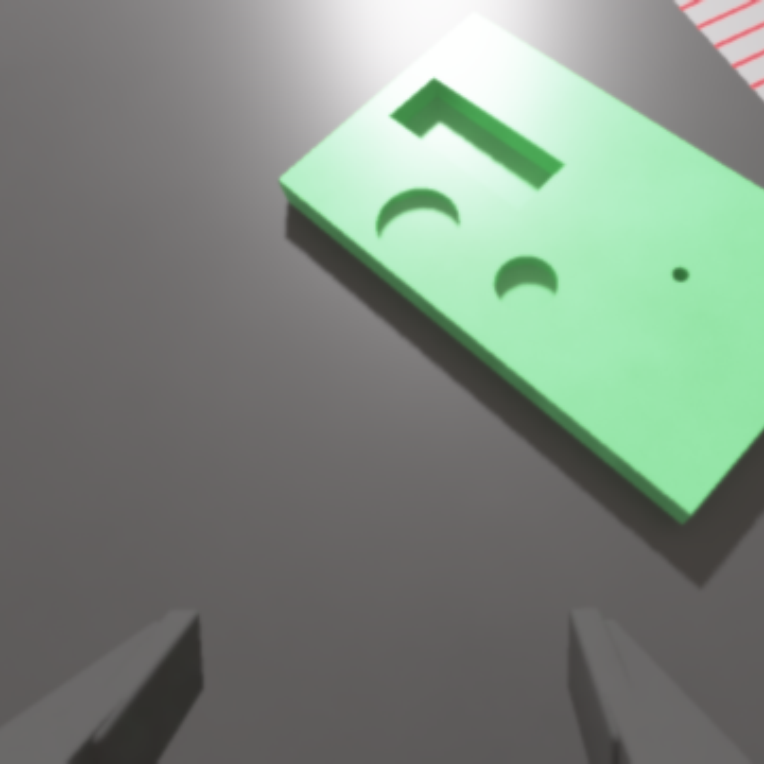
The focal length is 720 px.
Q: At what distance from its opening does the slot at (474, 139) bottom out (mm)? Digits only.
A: 11
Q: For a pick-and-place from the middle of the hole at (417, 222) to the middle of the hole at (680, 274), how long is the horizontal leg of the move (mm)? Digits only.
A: 93
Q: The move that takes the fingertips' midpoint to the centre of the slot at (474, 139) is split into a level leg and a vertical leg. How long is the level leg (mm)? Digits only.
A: 183
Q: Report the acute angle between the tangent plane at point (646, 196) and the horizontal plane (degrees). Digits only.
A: 0
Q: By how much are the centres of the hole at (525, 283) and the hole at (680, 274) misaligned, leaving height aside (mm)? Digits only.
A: 52
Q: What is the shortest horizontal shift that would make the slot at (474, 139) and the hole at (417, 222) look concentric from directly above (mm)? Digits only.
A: 42
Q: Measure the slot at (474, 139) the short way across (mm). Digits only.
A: 26
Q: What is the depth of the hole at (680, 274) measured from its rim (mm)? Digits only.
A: 8
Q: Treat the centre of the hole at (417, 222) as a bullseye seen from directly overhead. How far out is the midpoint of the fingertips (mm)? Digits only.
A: 147
